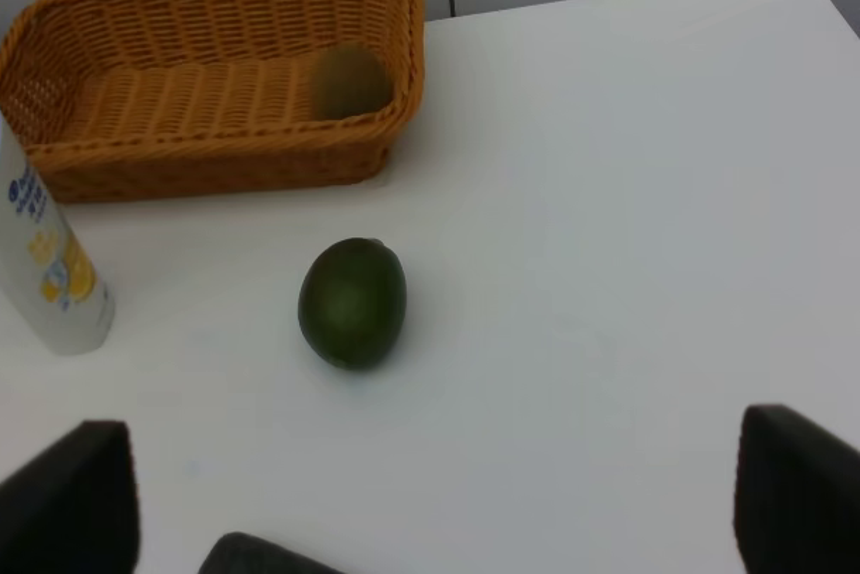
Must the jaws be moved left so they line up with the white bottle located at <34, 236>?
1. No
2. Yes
2. Yes
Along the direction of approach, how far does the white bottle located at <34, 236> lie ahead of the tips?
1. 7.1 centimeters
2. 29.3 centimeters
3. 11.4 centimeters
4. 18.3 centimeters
2. 29.3 centimeters
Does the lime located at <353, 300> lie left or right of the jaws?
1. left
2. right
1. left
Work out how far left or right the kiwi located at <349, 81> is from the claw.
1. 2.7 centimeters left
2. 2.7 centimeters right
1. 2.7 centimeters left
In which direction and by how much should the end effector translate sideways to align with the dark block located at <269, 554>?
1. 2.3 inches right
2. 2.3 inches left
2. 2.3 inches left
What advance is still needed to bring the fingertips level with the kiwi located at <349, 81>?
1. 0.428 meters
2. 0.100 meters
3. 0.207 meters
1. 0.428 meters
